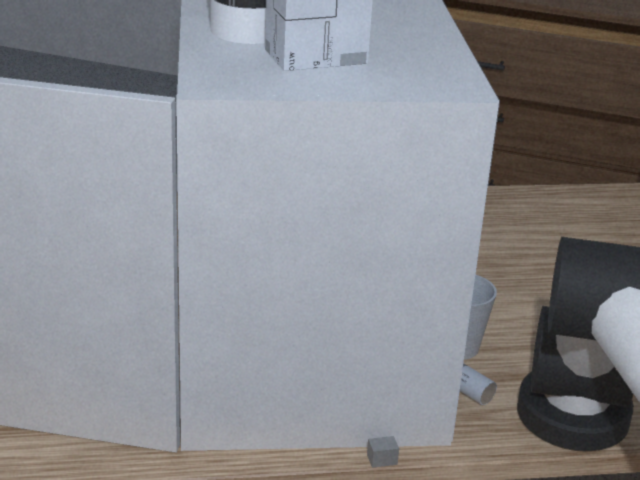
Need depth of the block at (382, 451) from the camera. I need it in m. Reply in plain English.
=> It's about 1.3 metres away.
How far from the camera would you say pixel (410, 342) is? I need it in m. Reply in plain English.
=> I'd estimate 1.3 metres.
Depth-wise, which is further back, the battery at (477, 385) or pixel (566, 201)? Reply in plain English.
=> Pixel (566, 201).
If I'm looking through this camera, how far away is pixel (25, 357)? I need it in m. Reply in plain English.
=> It's about 1.3 metres away.
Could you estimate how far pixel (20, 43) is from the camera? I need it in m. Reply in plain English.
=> That's 4.4 metres.
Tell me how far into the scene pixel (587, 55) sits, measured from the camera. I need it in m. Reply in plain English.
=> Estimated at 2.3 metres.
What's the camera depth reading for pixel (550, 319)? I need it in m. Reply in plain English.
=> 1.2 metres from the camera.
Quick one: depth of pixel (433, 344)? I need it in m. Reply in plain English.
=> 1.3 metres or so.
